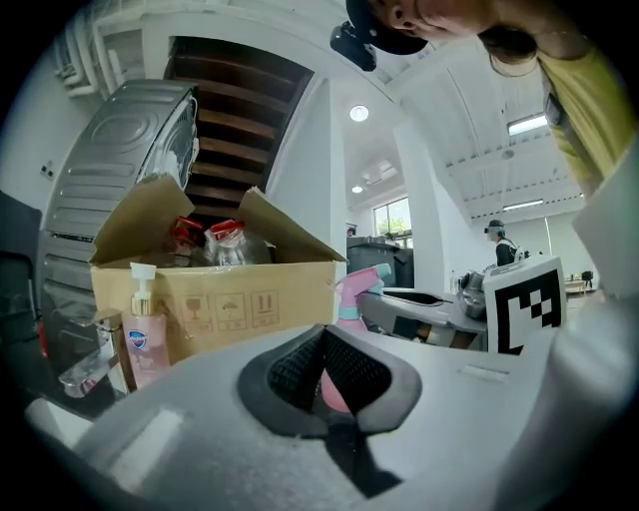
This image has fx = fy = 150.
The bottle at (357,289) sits 18.5cm from the camera.
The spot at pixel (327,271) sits 32.3cm from the camera.
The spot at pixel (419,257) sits 106.5cm from the camera.
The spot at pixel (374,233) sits 701.0cm from the camera.
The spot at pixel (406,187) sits 117.7cm from the camera.
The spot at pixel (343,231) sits 70.0cm from the camera.
